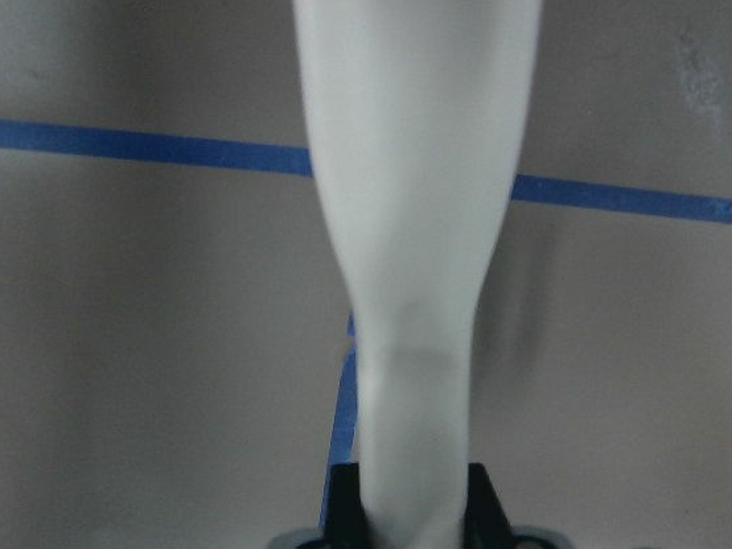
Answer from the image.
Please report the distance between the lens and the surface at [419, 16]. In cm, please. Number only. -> 12.5
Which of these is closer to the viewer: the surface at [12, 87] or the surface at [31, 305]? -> surface at [12, 87]
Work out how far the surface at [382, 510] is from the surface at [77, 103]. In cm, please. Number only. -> 16.5
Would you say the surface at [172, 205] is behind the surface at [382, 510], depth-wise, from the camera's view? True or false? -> true
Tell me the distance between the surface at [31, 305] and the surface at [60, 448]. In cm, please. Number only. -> 7.1
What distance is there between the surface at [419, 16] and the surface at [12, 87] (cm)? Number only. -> 14.9
